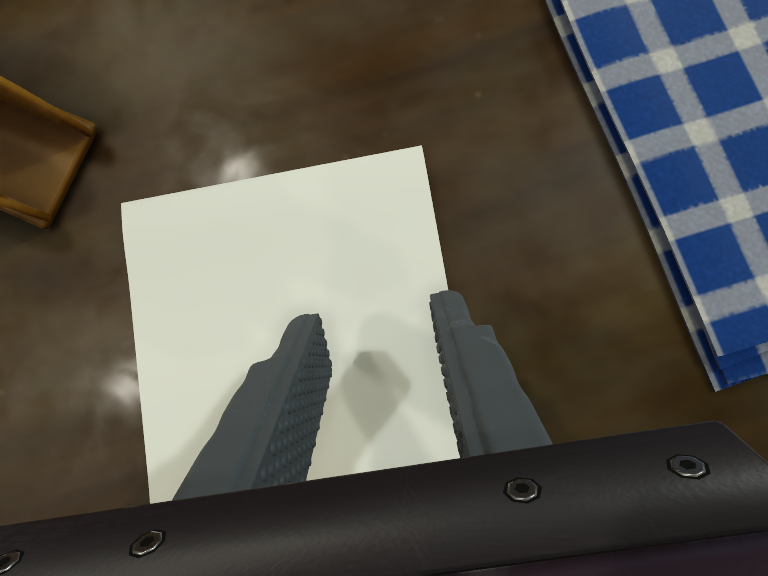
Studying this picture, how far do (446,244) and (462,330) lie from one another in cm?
8.1

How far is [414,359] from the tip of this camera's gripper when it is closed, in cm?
3.2

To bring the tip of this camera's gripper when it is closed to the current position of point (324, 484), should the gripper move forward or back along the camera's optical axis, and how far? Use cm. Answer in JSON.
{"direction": "back", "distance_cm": 11.2}

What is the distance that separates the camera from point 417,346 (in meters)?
0.211

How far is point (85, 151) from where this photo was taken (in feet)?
0.763

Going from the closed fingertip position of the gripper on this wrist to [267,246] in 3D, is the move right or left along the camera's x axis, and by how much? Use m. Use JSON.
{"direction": "left", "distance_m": 0.050}

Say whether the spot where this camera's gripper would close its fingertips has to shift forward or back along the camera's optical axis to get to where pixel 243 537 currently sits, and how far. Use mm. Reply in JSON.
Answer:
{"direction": "back", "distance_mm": 119}

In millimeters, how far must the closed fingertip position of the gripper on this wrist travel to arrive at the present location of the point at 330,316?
37

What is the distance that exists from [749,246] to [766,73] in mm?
74

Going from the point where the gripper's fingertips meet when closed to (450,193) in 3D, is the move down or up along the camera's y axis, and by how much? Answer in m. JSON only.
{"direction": "up", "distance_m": 0.058}

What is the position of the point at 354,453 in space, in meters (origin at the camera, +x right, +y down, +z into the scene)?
(-0.012, 0.068, 0.207)

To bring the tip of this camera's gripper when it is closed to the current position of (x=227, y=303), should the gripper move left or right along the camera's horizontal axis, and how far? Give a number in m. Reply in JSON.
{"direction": "left", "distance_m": 0.067}

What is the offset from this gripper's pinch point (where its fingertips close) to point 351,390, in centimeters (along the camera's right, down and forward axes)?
(-1.2, 2.6, 2.6)

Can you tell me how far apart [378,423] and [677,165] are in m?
0.161

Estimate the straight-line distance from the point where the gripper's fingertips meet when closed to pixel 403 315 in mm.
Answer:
30

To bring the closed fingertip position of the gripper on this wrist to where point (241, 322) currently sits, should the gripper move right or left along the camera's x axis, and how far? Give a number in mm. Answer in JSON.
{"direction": "left", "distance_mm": 60}

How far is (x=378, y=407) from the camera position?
0.686ft

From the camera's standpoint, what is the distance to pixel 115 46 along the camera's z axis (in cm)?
24.1

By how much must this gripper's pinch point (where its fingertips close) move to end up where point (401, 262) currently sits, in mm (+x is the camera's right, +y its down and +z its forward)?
(9, -27, 30)

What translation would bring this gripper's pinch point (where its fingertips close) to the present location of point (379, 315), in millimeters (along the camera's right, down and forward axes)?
(0, -5, 28)
